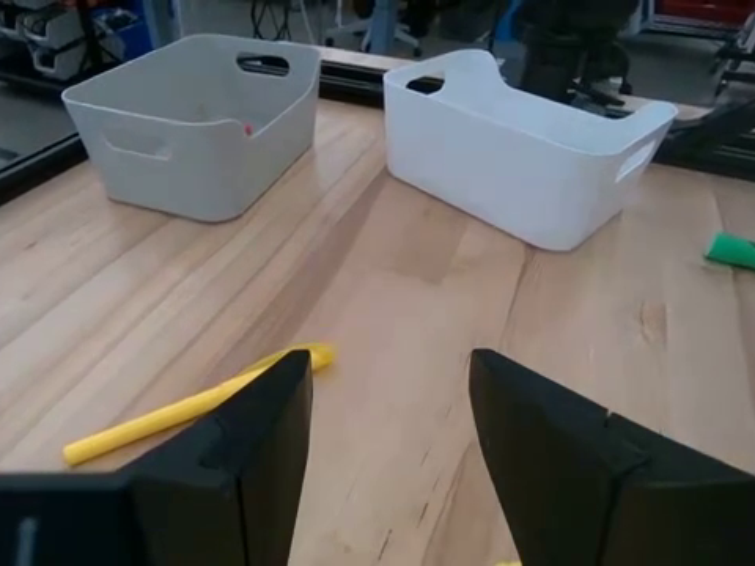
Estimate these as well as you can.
How do I reposition the tool tip sideways and up or down so it's aimed at the yellow marker near (87, 448)? [centimeters] Return JSON. Count right and up as positive.
Answer: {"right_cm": -13.1, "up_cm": -9.4}
Test item: indicate whether the green marker near (733, 250) is located left or right of the gripper. Return JSON.
Answer: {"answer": "right"}
How far is it, along the gripper's heading, from the fingertips to the green marker near (733, 250)? [centimeters] Return JSON.
Answer: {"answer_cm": 25.1}
How much distance separates the camera from the yellow marker near (87, 448)? [centimeters] Return JSON.
Answer: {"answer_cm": 23.3}
